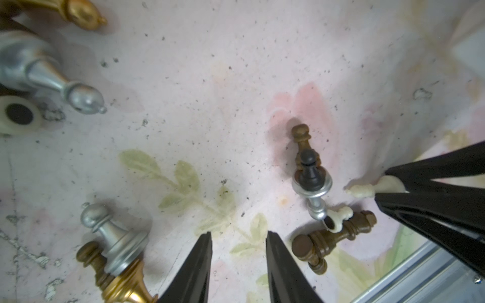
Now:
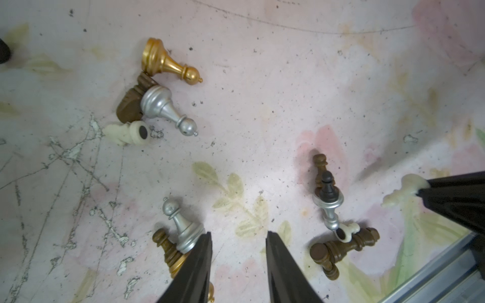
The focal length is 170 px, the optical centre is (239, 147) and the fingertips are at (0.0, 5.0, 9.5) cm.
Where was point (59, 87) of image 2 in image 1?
out of view
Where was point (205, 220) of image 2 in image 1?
[152, 224]
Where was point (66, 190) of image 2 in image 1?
out of view
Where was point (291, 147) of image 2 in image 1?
[261, 118]
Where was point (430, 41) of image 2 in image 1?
out of view
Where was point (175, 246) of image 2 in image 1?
[104, 266]
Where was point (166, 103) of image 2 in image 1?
[35, 61]
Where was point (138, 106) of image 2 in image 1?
out of view
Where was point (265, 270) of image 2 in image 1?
[239, 271]
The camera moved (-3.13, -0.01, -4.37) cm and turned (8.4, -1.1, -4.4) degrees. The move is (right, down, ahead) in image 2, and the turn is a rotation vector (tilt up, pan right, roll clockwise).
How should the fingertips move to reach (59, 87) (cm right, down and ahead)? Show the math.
Same point in image 1: out of view, so can't triangulate
Estimated depth: about 12.9 cm
Right of the camera: about -13.7 cm
Down from the camera: about -4.3 cm
From the fingertips = (right, down, depth) - fingertips = (-13.7, -4.3, 12.9) - (0.0, 5.0, 9.5) = (-13.7, -9.3, 3.4) cm
Would closing now pinch that exact spot? no
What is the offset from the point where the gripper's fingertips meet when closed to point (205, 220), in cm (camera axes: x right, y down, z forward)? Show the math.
Same point in image 1: (152, 224)
Lens distortion: small
Corrected for the turn = (152, 224) rotated by (-8.4, 1.1, 4.4) degrees = (142, 248)
Disparity in x = 142 - 205 = -63 px
Pixels from centre = 142 - 239 = -97 px
Depth = (focal length * move right - pixels from centre * move ahead) / disparity = (170 * (-3.13) - (-97) * (-4.37)) / (-63) = (-532.1 - 423.89) / (-63) = -955.99 / (-63) = 15.2 cm
Right of the camera: about -3.0 cm
Down from the camera: about 6.1 cm
From the fingertips = (right, down, depth) - fingertips = (-3.0, 6.1, 15.2) - (0.0, 5.0, 9.5) = (-3.0, 1.1, 5.7) cm
Would closing now pinch that exact spot? no
